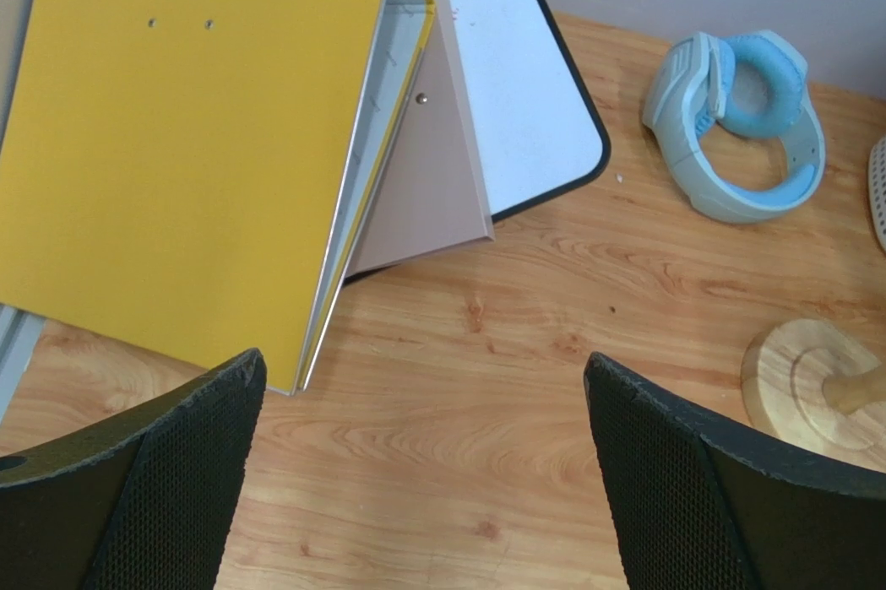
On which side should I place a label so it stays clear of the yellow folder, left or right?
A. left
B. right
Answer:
B.
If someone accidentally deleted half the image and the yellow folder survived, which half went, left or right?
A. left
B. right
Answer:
B.
